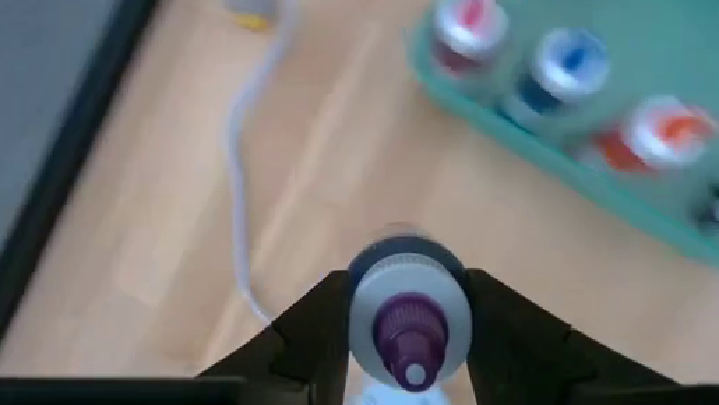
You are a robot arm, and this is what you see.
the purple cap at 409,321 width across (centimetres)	1.4
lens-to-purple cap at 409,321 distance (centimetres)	8.5
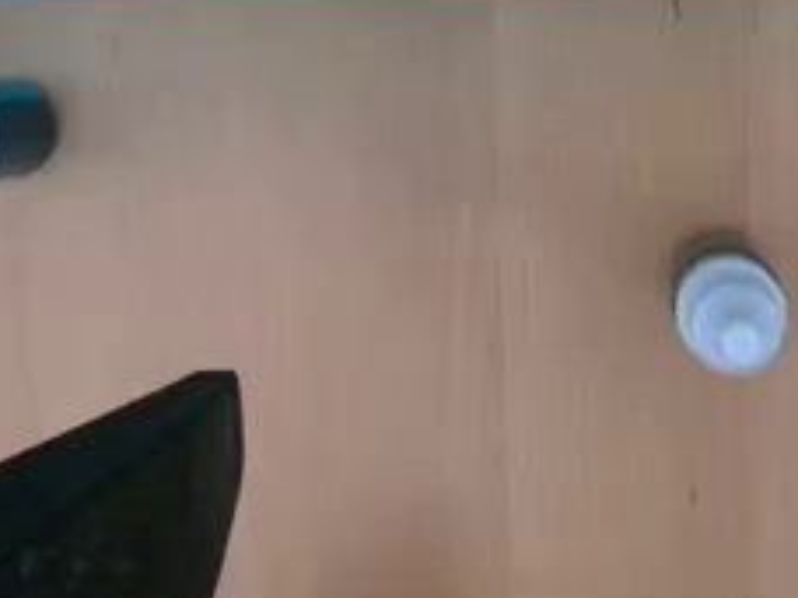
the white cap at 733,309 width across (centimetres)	1.7
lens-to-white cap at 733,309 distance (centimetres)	17.8
